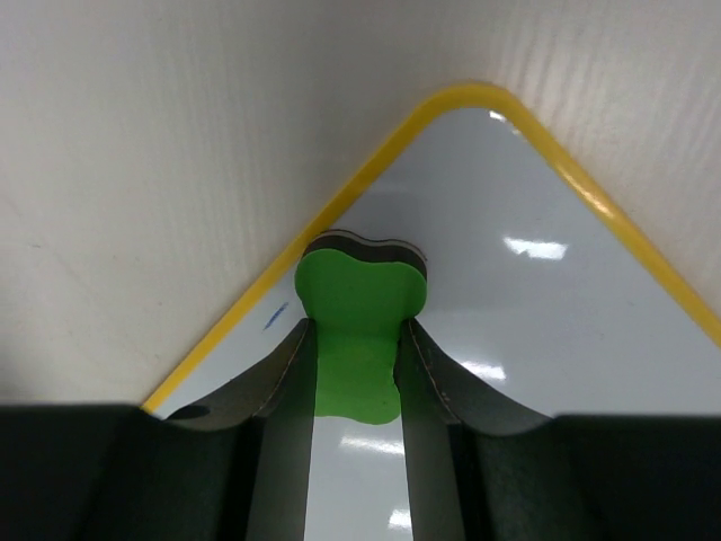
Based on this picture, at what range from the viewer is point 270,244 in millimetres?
153

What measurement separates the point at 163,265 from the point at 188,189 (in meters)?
0.03

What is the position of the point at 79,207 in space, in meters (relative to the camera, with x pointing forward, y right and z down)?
(0.155, -0.101, -0.024)

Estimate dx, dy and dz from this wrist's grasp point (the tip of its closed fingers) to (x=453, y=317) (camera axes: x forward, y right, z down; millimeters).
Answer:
(10, 35, -3)

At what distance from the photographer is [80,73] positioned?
5.16 inches

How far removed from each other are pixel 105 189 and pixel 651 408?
0.22m

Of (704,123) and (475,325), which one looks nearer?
(704,123)

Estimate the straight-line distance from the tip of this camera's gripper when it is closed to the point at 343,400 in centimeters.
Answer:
2.7

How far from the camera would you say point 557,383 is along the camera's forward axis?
16.9cm

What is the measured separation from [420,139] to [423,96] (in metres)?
0.01

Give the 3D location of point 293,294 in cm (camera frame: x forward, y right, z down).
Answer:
(16.2, -2.5, 0.7)

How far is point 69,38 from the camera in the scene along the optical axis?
0.13 m

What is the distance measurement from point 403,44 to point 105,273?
0.448 feet

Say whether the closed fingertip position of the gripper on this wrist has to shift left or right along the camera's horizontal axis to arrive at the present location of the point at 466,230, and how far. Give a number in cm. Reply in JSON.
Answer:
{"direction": "right", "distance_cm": 3.5}

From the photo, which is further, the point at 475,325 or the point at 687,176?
the point at 475,325

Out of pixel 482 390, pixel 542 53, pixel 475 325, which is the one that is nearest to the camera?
pixel 482 390

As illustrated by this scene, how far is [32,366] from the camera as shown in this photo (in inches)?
8.02

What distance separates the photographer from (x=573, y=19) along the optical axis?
0.356 feet

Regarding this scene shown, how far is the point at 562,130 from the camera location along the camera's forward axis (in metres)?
0.12

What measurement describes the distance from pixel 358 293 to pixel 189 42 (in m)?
0.09

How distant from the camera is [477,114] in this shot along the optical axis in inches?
4.83

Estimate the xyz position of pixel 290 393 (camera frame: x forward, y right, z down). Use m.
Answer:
(0.085, -0.014, 0.023)

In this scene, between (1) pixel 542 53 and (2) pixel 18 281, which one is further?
(2) pixel 18 281

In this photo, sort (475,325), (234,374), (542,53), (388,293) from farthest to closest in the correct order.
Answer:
1. (234,374)
2. (475,325)
3. (388,293)
4. (542,53)

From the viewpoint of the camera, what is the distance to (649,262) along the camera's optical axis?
13.8cm

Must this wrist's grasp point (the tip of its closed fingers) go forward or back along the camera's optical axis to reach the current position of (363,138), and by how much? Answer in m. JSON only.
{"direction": "back", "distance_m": 0.019}

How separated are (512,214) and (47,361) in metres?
0.21
